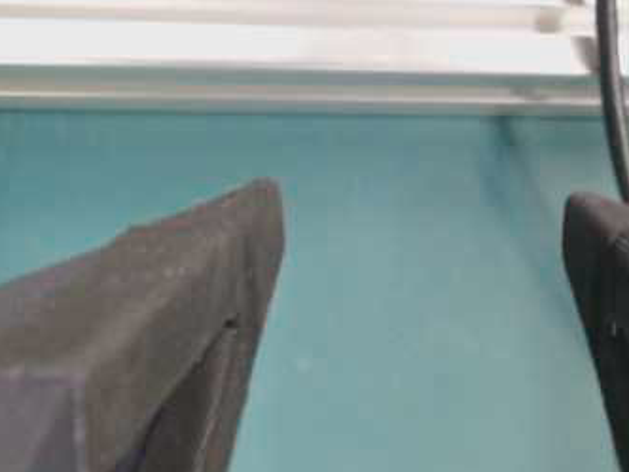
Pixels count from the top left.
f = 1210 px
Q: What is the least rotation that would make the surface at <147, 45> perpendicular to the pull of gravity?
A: 4°.
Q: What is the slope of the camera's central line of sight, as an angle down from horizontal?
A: 74°.
